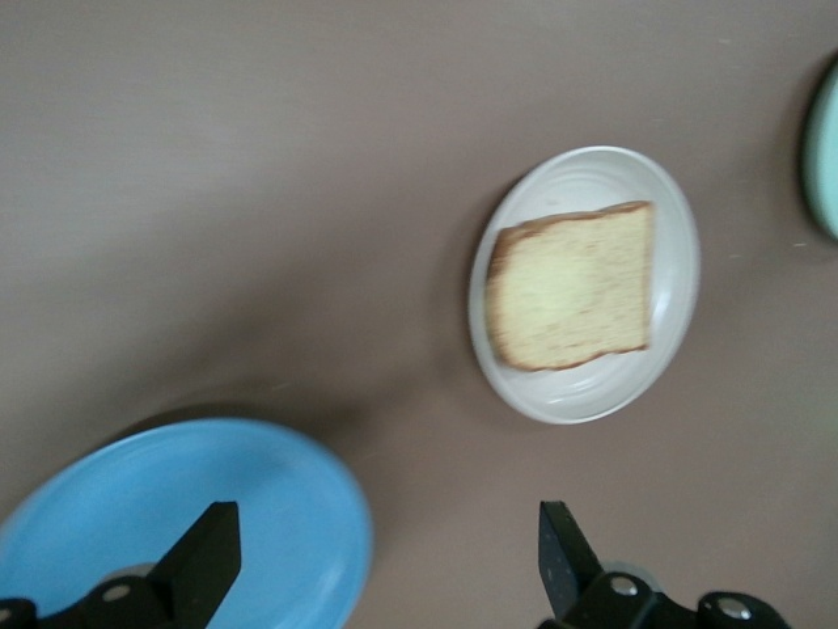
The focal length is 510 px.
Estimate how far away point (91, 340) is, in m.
0.270
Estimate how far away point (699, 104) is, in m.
0.402
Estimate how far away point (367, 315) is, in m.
0.329
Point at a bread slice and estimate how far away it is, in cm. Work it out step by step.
Pixel: (568, 274)
Edges: (561, 215), (586, 361)
Apparent span = √((586 − 561)² + (361 − 215)²) = 148 px
Actual span ≈ 11.0 cm
Distance from the camera = focal length × actual span ÷ apparent span = 510 × 11.0 ÷ 148 = 37.9 cm
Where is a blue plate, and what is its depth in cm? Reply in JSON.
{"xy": [121, 505], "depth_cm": 28.5}
